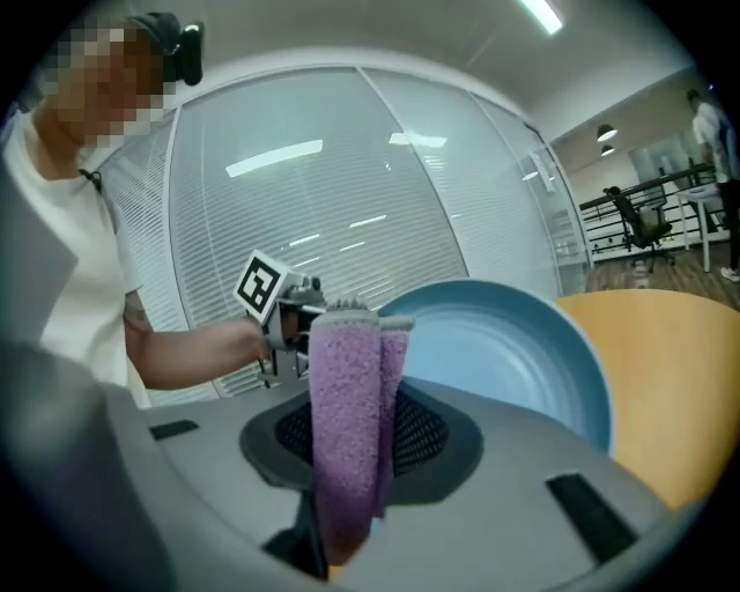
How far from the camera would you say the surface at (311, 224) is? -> 566 millimeters
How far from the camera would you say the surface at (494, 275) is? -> 747 millimeters
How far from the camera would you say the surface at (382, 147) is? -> 645 millimeters
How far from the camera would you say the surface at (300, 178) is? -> 559 millimeters
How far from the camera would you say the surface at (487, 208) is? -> 769 millimeters
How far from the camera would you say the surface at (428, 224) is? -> 678 millimeters
